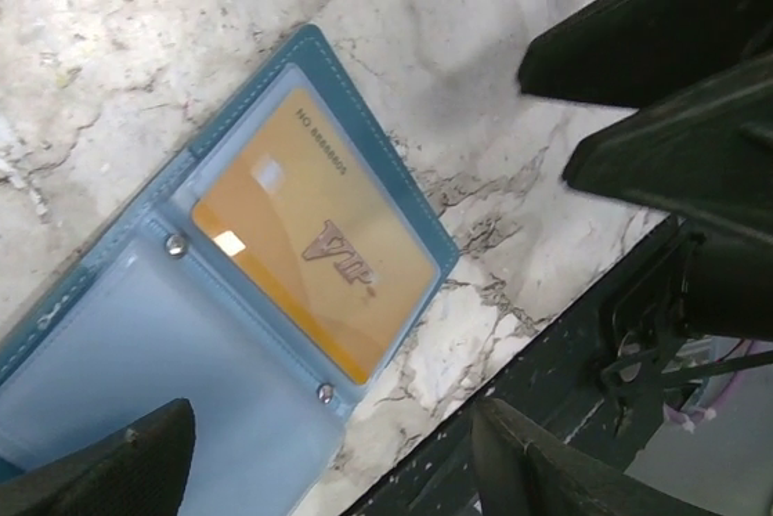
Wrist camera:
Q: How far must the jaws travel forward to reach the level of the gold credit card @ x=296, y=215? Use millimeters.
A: 64 millimeters.
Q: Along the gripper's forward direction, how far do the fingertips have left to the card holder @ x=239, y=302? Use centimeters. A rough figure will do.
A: 4 centimeters.
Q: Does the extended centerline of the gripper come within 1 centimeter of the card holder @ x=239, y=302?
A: No.
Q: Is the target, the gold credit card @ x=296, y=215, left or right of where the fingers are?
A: Left.
